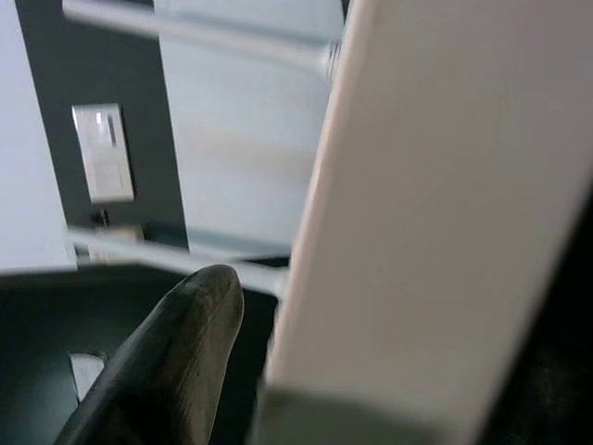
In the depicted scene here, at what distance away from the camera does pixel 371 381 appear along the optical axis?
7.1 centimetres

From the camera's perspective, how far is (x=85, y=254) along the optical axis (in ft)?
2.349

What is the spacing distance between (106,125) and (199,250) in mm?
270

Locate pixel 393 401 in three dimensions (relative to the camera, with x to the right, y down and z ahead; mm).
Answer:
(17, 33, 69)

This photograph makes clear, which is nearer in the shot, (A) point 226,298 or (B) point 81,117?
(A) point 226,298

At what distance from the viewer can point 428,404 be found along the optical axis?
0.225 ft

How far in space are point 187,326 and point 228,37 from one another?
24.12 inches

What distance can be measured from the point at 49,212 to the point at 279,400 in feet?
2.551

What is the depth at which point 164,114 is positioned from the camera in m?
0.629

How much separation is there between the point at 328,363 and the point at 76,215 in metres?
0.751

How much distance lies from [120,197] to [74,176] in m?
0.089

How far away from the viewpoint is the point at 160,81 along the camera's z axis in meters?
0.613

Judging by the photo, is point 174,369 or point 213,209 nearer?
point 174,369

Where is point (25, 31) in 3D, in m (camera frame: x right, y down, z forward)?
(-0.443, -0.312, 0.601)

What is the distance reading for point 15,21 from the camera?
59.7 centimetres

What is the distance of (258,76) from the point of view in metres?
0.604

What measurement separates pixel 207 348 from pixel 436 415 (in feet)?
0.144

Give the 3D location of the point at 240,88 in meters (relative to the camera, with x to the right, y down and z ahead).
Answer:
(-0.096, -0.221, 0.611)

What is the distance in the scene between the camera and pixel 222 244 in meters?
0.704

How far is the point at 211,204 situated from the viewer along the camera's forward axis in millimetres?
678

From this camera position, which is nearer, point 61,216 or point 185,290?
point 185,290
